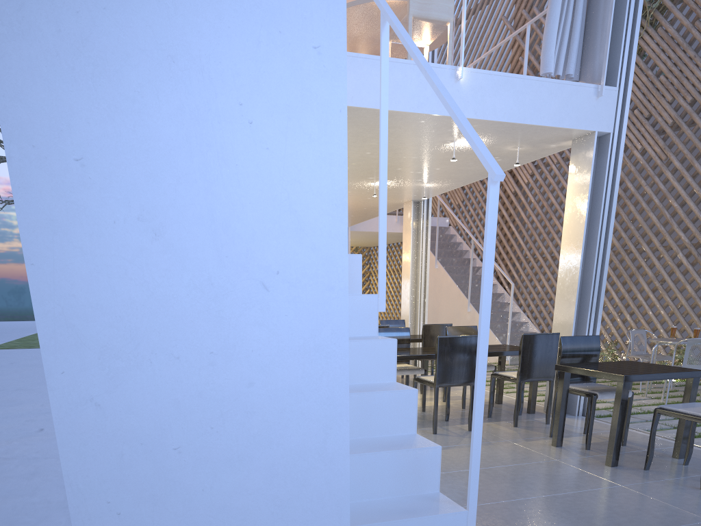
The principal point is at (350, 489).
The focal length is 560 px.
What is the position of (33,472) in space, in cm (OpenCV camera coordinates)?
(-112, -6, 198)

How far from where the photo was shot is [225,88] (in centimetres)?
32

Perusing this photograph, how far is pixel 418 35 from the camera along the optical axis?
232 cm

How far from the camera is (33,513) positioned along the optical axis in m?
1.61

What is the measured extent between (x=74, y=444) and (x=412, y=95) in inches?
90.9

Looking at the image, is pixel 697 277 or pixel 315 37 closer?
pixel 315 37

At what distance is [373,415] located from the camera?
3.68 feet

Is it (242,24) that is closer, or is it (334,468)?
(242,24)

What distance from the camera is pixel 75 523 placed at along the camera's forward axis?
0.37 metres

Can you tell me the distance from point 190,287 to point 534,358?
2382 mm

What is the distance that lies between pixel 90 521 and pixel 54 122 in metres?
0.23

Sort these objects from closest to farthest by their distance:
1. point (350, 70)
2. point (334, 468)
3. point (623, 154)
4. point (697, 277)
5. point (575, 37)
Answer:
point (334, 468)
point (350, 70)
point (575, 37)
point (697, 277)
point (623, 154)

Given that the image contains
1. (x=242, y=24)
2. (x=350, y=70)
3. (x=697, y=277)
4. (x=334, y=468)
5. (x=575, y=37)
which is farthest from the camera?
(x=697, y=277)

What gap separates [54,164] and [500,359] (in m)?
2.96

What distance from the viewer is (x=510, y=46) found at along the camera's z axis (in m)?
5.16

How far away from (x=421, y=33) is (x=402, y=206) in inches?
81.6

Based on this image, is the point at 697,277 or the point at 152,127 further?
the point at 697,277

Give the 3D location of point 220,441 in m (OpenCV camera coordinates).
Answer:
(-0.09, -0.03, 0.38)

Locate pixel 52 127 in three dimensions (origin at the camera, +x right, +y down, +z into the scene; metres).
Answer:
(-0.16, -0.19, 0.30)

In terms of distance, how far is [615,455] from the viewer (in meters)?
1.96

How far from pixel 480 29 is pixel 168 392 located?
6894 mm

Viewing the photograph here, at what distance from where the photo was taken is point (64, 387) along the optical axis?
0.34m

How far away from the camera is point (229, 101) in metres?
0.32
